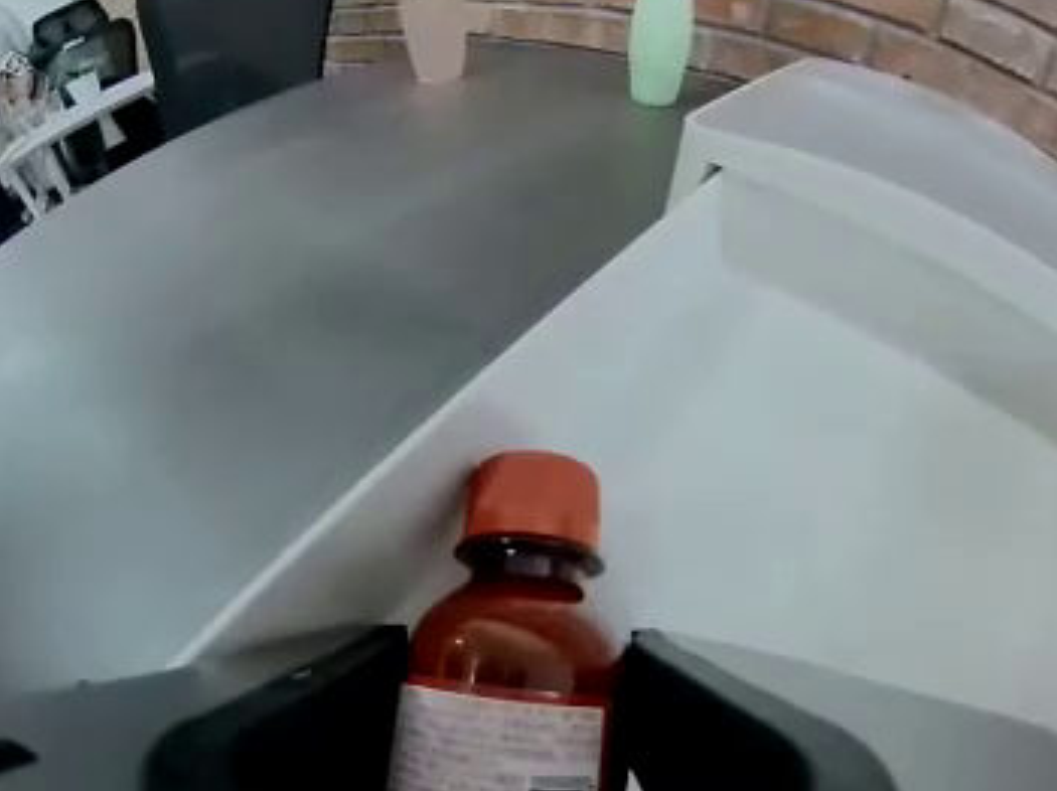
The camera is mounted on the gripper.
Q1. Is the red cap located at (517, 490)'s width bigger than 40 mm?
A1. nope

